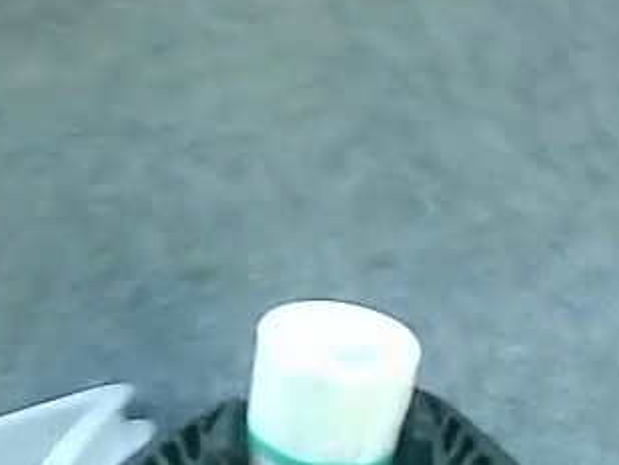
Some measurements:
sensor-to-point <617, 389> distance: 25.2 cm
point <615, 161> compared to point <291, 79>, nearer: Point <615, 161>
camera-to-point <201, 319> distance: 30.8 cm
point <265, 39> distance to camera: 33.4 cm
nearest pick (point <7, 381>, point <615, 257>): Point <615, 257>
point <201, 319> → point <615, 161> length: 14.5 cm
